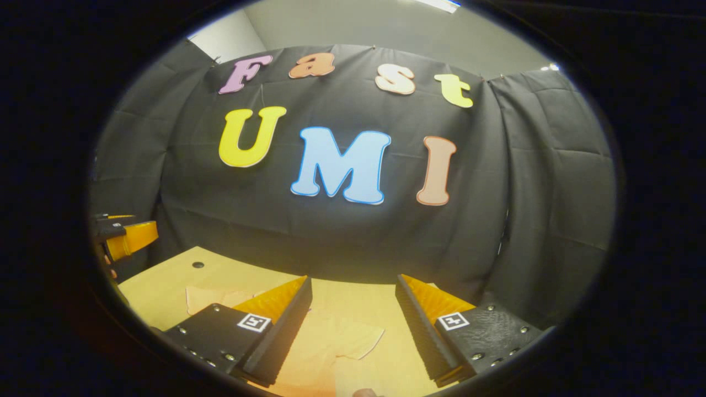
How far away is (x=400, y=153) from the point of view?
0.625m

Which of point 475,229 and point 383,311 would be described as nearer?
point 383,311

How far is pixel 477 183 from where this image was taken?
0.621 m

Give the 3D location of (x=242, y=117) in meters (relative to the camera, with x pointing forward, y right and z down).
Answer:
(0.591, -0.506, -0.445)

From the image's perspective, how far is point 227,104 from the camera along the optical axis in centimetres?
58.1

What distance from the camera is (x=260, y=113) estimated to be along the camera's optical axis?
0.595m

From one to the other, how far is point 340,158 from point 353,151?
5.6cm

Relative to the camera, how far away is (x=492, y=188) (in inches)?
24.43

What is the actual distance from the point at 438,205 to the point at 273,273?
0.724 metres

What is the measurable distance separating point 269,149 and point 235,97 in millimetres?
474

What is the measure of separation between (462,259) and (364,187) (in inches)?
22.20

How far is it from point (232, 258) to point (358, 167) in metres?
0.708

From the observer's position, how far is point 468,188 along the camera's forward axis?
628 millimetres

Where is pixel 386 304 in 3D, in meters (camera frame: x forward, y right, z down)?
(0.507, 0.112, 0.395)

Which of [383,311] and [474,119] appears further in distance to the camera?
[474,119]

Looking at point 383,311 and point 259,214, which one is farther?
point 259,214

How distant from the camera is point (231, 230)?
0.615 metres

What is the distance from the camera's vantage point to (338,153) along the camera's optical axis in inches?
24.39

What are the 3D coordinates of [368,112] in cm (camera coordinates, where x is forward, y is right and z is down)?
(61.0, 5.7, -40.5)

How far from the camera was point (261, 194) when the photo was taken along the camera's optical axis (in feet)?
2.031

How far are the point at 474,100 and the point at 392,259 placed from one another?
39.06 inches
